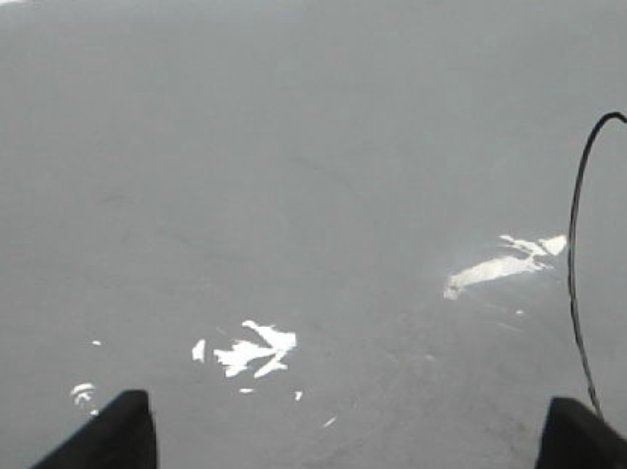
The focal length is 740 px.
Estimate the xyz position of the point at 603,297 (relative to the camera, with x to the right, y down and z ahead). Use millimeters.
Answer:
(105, 23, 267)

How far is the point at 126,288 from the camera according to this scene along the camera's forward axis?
0.207 meters

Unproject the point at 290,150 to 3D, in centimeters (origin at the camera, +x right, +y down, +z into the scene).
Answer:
(-0.7, -2.6, 22.9)

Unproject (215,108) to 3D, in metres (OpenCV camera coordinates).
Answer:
(-0.029, -0.037, 0.222)

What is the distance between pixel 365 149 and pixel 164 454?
0.109 meters

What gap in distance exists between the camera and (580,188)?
0.884ft

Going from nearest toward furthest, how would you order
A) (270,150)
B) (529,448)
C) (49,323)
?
(49,323) < (270,150) < (529,448)

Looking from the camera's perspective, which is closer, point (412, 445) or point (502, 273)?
point (412, 445)

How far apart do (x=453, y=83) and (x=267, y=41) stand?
0.067 m

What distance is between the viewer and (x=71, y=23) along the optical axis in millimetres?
210

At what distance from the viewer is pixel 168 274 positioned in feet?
0.692

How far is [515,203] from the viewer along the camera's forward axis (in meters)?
0.258

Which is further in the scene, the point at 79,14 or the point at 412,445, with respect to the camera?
the point at 412,445

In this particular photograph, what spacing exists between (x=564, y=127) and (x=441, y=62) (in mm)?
55

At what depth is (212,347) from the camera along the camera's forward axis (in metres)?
0.213

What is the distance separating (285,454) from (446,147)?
0.112 m

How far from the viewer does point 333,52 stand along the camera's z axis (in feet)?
0.784

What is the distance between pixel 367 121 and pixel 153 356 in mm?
98

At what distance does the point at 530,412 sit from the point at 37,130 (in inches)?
6.95

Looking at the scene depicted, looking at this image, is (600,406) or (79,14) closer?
(79,14)

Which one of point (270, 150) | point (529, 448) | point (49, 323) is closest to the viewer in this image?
point (49, 323)

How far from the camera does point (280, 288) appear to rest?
22.2 cm

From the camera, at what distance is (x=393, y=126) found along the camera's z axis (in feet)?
0.799
